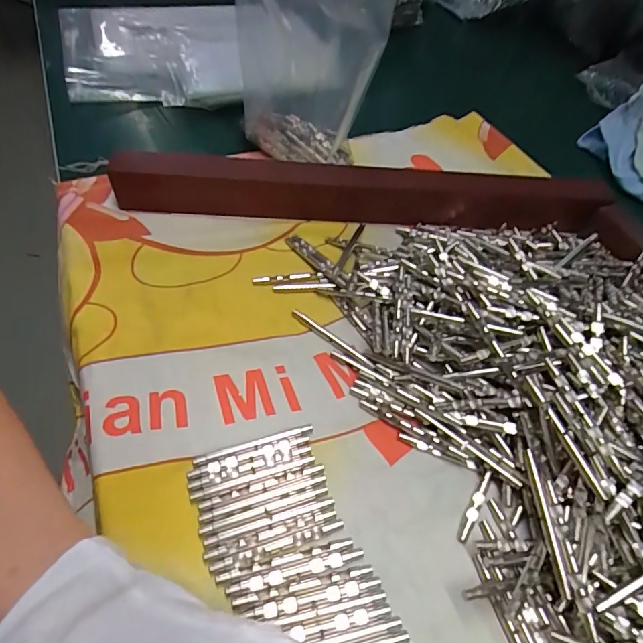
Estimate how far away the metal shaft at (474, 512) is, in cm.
23.7
